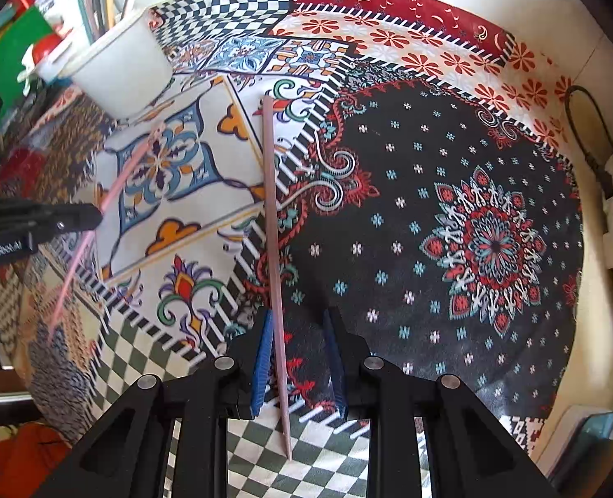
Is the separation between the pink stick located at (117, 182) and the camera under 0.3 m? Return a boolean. true
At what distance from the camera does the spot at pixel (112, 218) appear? I'd say 0.159 m.
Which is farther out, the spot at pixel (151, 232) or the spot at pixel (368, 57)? The spot at pixel (368, 57) is deeper.
